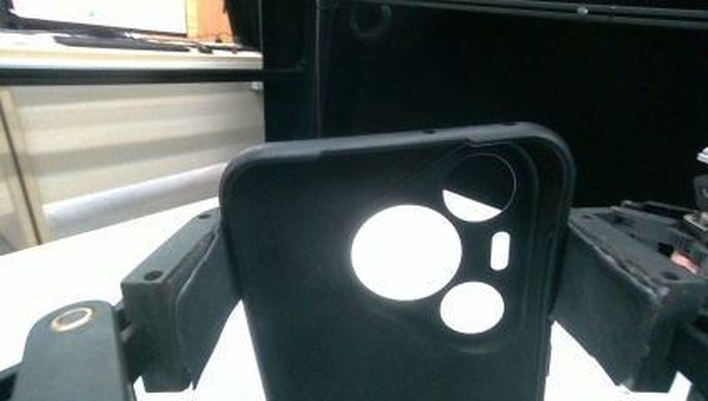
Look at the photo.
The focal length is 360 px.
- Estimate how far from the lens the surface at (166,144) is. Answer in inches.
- 60.3 in
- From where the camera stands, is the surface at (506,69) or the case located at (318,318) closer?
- The case located at (318,318)
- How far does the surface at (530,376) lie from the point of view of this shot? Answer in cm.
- 9.3 cm
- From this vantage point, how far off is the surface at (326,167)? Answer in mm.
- 83 mm
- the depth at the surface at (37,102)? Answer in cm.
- 114.2 cm
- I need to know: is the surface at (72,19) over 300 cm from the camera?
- No
